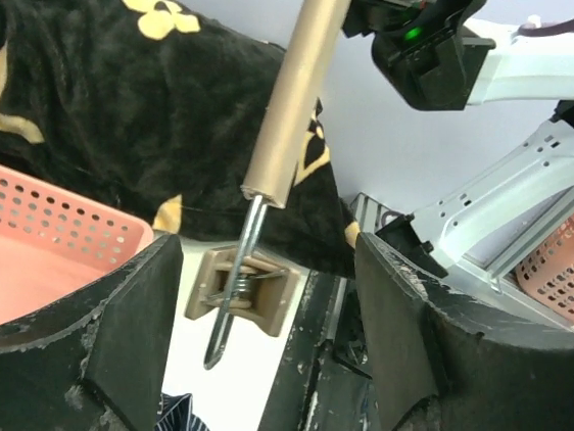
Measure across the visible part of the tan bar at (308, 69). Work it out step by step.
Real span ≈ 1.4 cm
Edges: (282, 61), (324, 75)
Span in pixels = sqrt((324 - 282)^2 + (75 - 61)^2) = 44 px
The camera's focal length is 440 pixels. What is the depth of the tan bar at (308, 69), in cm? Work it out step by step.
Distance = focal length * real span / span in pixels = 440 * 1.4 / 44 = 14.0 cm
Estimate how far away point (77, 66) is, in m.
0.44
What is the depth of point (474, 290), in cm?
77.8
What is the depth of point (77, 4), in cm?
46.4
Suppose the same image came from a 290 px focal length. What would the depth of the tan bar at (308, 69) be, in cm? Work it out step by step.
Distance = focal length * real span / span in pixels = 290 * 1.4 / 44 = 9.2 cm
